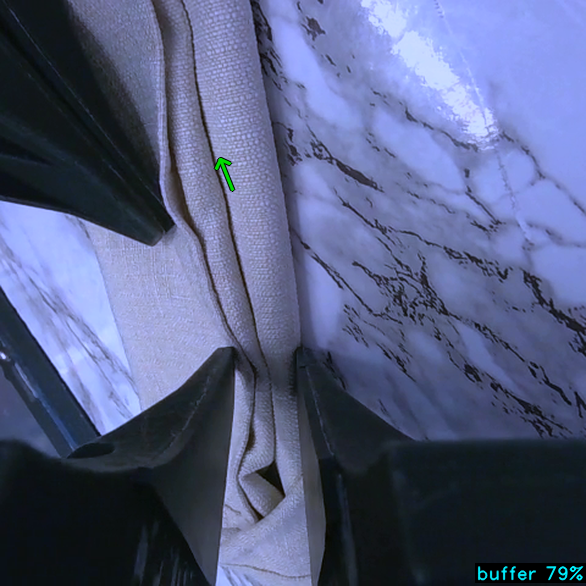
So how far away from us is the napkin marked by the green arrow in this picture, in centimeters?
Maybe 12.2 cm.
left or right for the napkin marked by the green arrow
Left for the napkin marked by the green arrow.
